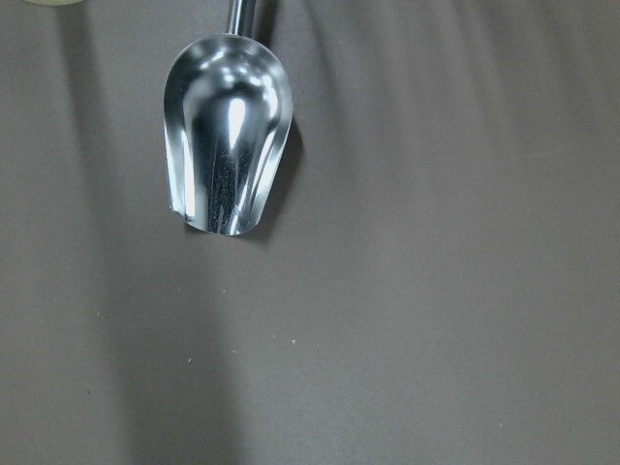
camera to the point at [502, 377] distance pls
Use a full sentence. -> From the viewpoint of this photo, the point at [502, 377] is 0.359 metres away.
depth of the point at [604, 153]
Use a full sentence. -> The point at [604, 153] appears at a camera distance of 0.372 metres.
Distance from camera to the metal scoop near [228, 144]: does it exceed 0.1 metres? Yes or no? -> yes
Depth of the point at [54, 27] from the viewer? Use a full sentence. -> Looking through the camera, the point at [54, 27] is about 0.371 metres away.
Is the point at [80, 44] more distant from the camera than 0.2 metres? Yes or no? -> yes
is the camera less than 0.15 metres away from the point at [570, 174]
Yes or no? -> no
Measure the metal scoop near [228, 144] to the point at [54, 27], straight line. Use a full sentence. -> Measured point to point, the metal scoop near [228, 144] and the point at [54, 27] are 0.186 metres apart.
